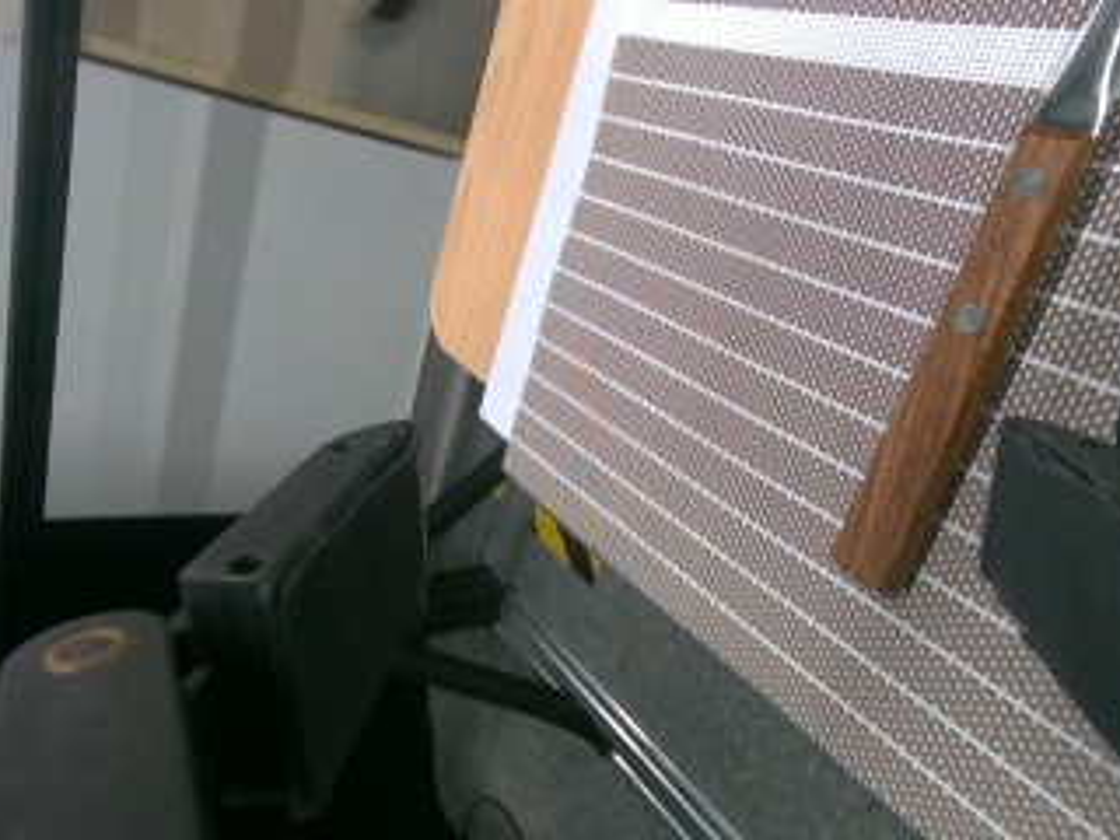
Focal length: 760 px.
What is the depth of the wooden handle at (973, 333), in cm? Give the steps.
Real size: about 9.7 cm
Opposite edges: (864, 580), (1065, 129)
Size in pixels = sqrt((1065 - 864)^2 + (580 - 129)^2) = 494 px
Distance = focal length * real size / size in pixels = 760 * 9.7 / 494 = 14.9 cm
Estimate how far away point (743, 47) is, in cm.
20.5
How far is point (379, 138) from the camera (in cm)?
123.6
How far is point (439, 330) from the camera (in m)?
0.363
